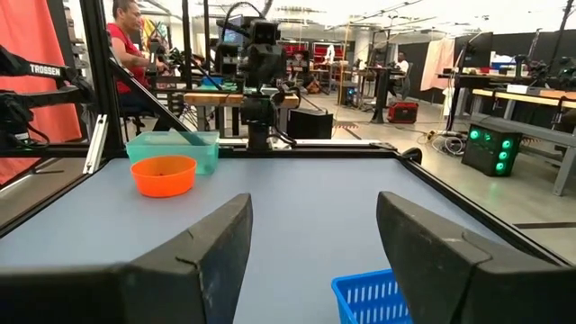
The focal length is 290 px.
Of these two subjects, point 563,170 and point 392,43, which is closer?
point 563,170

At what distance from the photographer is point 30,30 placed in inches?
83.66

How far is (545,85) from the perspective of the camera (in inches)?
105.84

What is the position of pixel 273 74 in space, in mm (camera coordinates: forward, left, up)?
(563, 23, 167)

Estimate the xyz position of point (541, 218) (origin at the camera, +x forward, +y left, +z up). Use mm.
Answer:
(2031, -1808, -406)

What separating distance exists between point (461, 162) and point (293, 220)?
10.744ft

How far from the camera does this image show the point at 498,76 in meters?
3.008

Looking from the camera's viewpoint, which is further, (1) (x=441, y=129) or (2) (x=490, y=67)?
(1) (x=441, y=129)

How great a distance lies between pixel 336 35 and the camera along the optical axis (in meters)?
4.189

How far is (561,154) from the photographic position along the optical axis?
2.973 metres

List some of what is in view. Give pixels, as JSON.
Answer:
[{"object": "person", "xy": [121, 40]}]

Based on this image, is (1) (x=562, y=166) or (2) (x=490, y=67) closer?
(1) (x=562, y=166)

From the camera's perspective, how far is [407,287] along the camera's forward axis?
8.5 cm

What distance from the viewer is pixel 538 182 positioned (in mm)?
2656

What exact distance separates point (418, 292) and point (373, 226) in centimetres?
39.1

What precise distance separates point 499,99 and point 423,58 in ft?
4.127

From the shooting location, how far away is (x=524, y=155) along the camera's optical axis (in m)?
3.420

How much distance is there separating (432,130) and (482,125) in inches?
36.04
